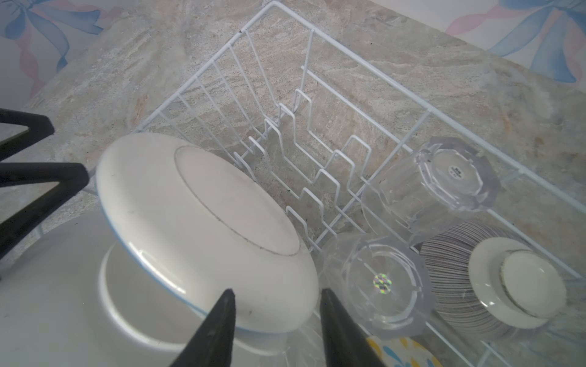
Drag the blue-rimmed plate at pixel 196,222 horizontally toward the nearest side edge of the frame. Which of its sides is at the back, right or left?
Answer: right
After a horizontal flip of this frame, like a selfie preview, where would the purple-striped bowl at pixel 450,273 appear: right or left?
Answer: left
